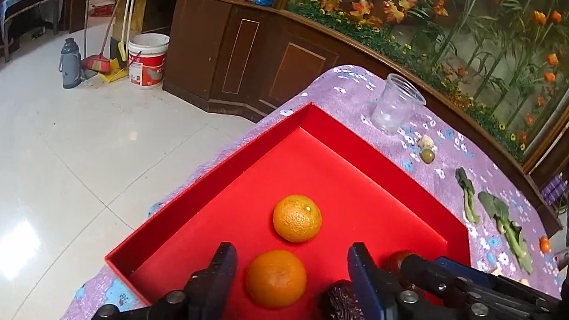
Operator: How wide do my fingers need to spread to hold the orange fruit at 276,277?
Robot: 33 millimetres.
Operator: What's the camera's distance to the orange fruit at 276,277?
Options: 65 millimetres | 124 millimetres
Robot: 124 millimetres
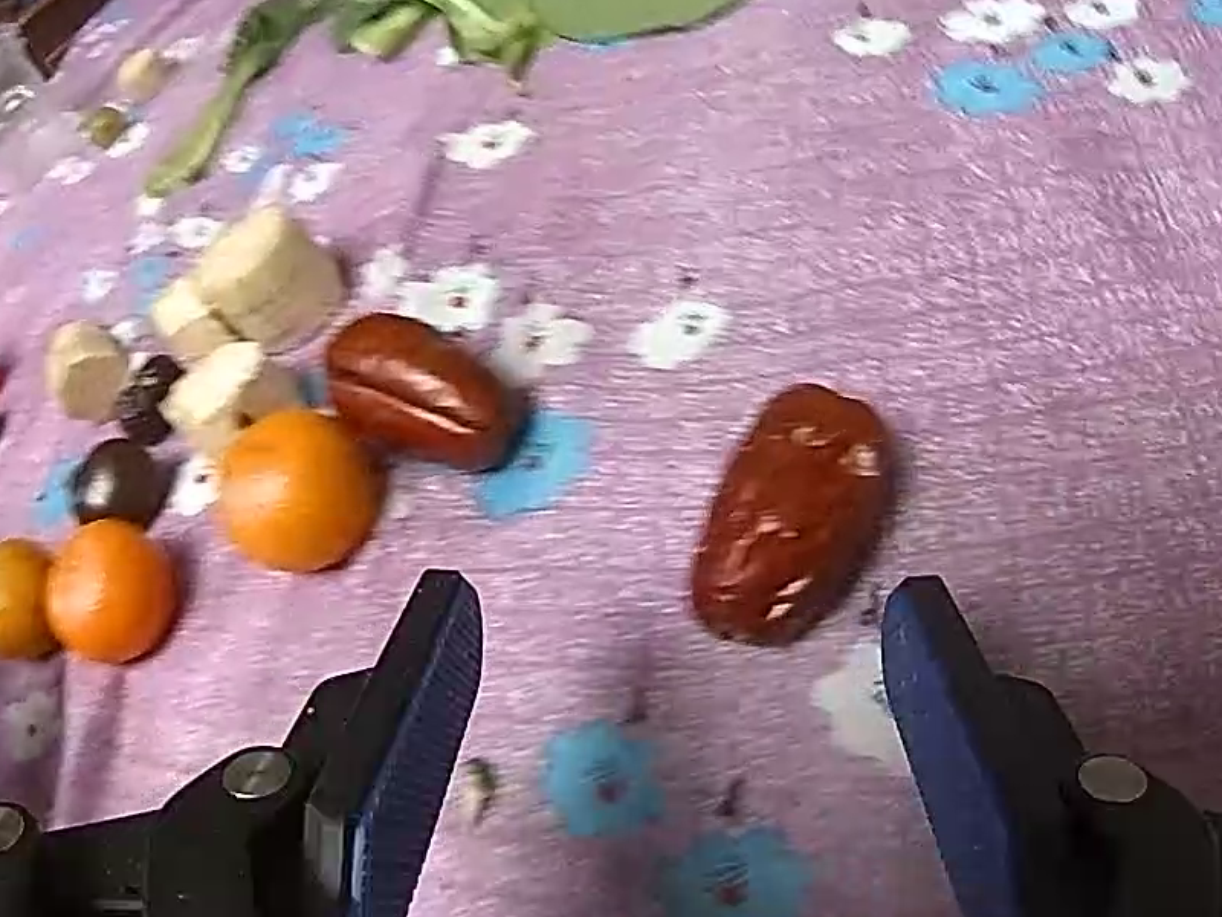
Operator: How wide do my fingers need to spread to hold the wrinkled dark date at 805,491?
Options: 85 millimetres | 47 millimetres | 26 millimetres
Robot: 26 millimetres
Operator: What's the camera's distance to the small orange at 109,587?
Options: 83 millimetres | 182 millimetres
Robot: 182 millimetres
